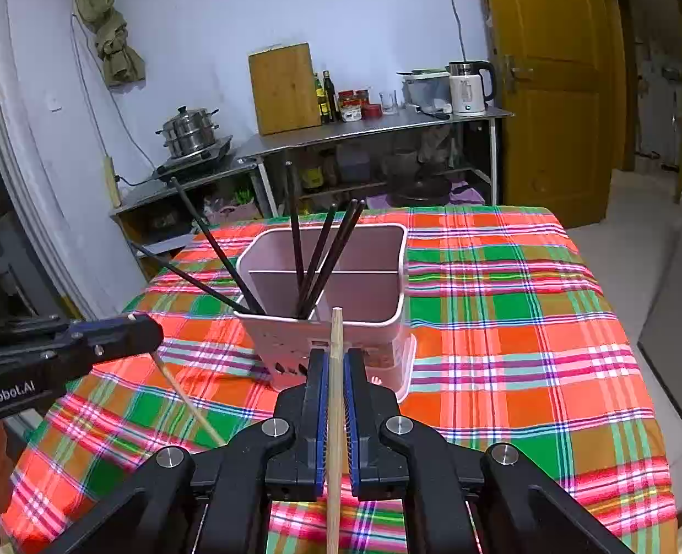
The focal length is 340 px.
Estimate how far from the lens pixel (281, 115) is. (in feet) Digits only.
5.1
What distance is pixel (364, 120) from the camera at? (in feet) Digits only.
4.7
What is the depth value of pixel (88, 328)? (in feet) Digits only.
0.4
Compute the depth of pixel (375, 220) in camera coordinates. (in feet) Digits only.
2.0
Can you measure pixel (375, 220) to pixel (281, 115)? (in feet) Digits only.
4.0
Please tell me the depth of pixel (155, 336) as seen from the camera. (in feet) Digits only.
0.5
